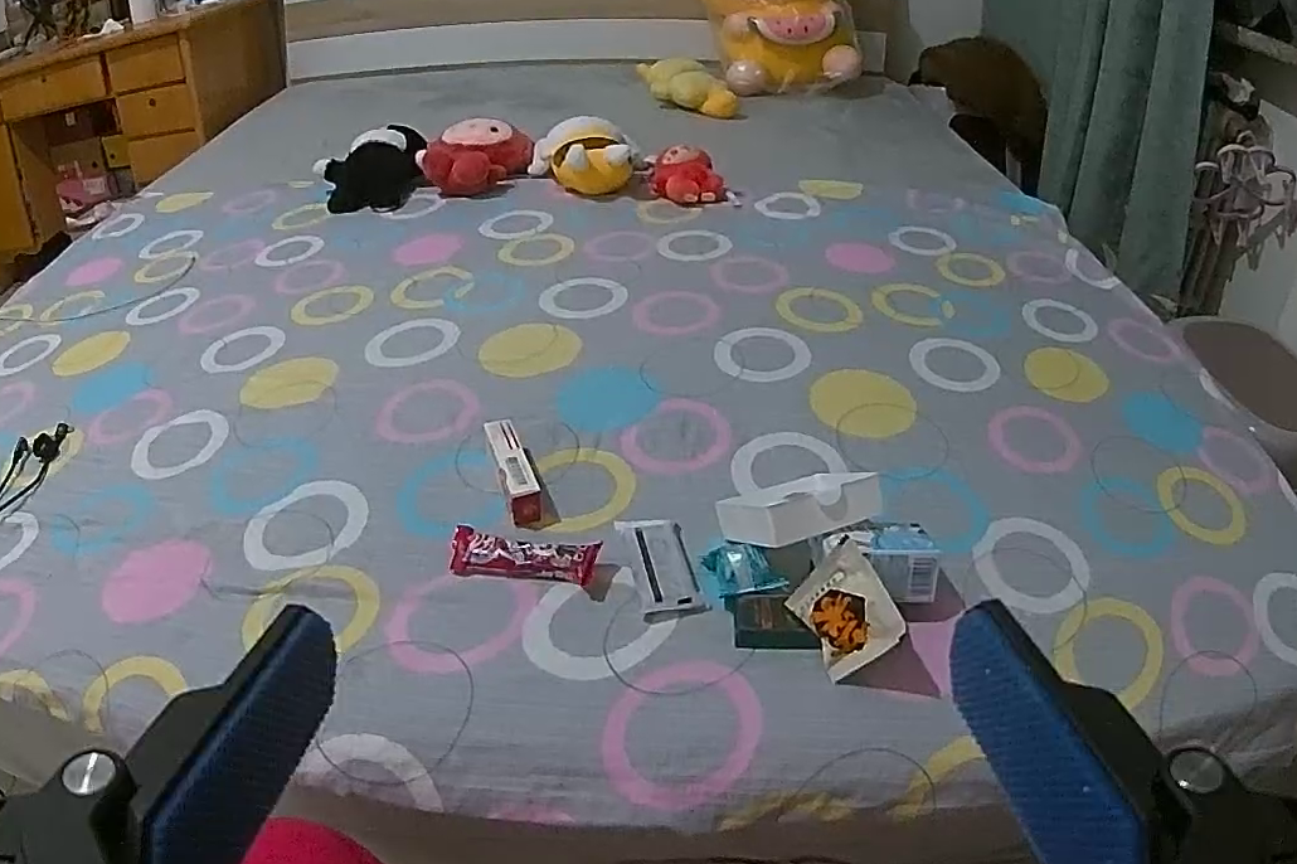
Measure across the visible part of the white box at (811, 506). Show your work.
True size ~ 11.9 cm
Edges: (723, 532), (878, 488)
Size in pixels = sqrt((878 - 723)**2 + (532 - 488)**2) = 161 px
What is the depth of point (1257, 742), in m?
0.43
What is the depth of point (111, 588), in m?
0.51
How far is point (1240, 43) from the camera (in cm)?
96.7
